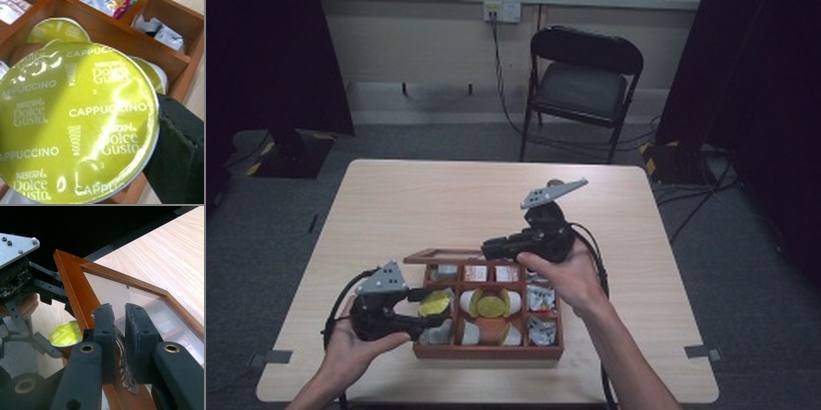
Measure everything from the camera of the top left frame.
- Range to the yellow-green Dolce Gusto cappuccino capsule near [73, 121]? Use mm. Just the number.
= 81
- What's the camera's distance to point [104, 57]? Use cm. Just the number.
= 8.9
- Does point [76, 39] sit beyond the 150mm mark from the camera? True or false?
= True
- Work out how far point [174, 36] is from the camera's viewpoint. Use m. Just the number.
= 0.292
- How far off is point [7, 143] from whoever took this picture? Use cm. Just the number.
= 8.0
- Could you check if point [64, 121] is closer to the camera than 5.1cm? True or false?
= False
